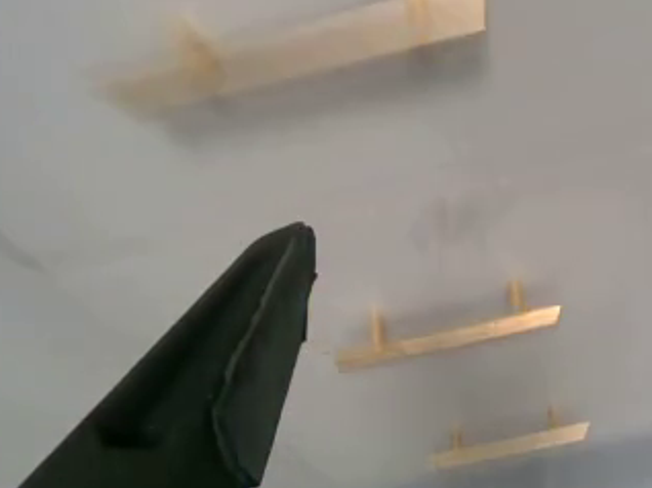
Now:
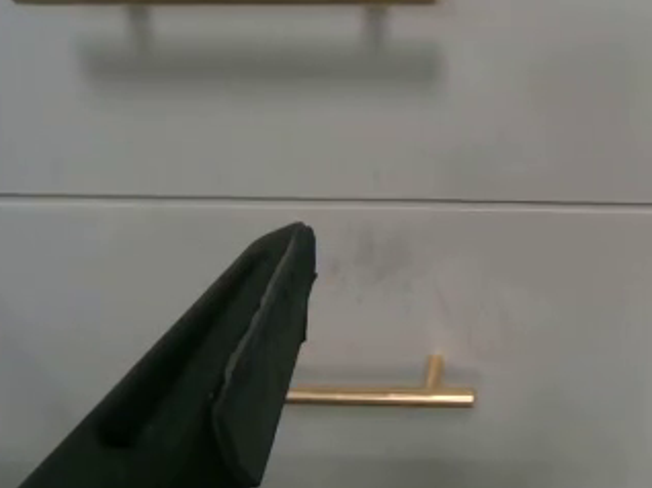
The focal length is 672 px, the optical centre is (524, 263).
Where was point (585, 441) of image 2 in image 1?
out of view
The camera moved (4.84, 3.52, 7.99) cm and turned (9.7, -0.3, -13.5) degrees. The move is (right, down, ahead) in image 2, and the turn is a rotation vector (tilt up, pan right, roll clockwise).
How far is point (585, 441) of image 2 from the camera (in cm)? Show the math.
Same point in image 1: out of view, so can't triangulate
Depth: about 44.8 cm
